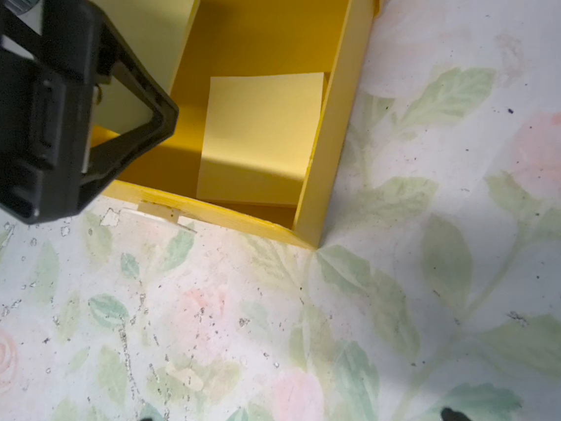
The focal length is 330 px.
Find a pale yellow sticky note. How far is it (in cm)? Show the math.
Position in the image: (263, 112)
Edge pixels: (252, 202), (268, 75)
Span in pixels = sqrt((268 - 252)^2 + (202 - 75)^2) = 128 px
Physical span: about 7.8 cm
Depth = focal length * physical span / span in pixels = 330 * 7.8 / 128 = 20.1 cm
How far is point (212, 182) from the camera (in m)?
0.215
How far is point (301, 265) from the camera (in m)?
0.203
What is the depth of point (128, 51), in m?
0.120
